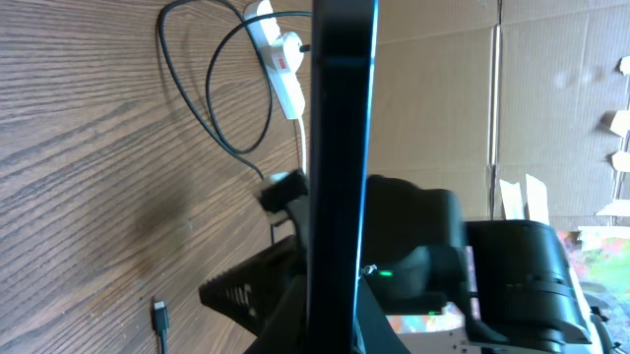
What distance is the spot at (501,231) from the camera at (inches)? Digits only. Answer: 9.0
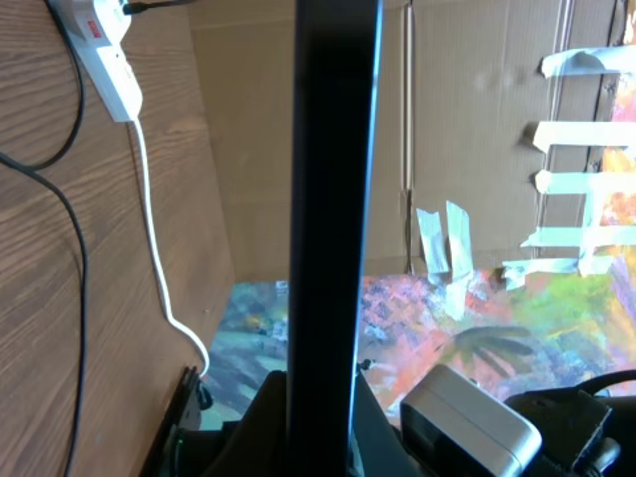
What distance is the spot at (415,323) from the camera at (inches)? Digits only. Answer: 46.0
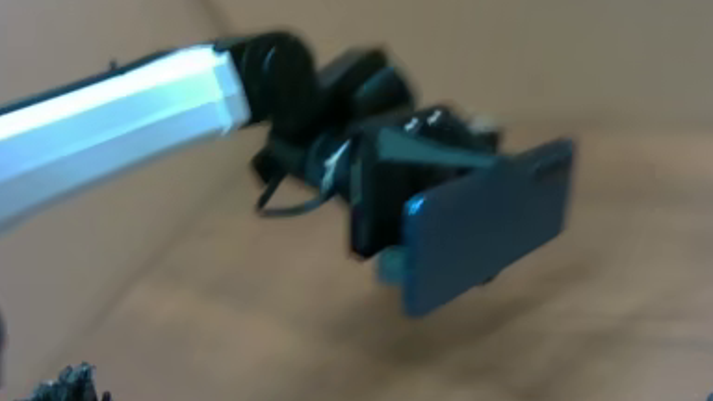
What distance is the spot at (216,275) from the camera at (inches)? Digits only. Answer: 36.3
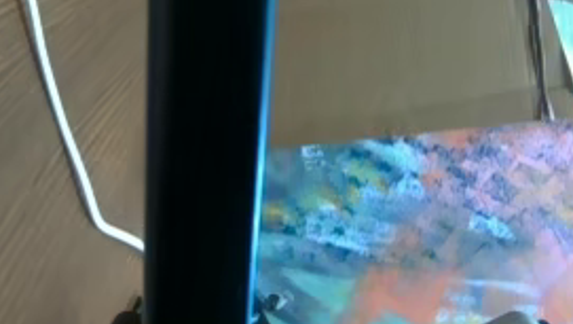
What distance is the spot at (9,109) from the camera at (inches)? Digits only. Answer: 21.2
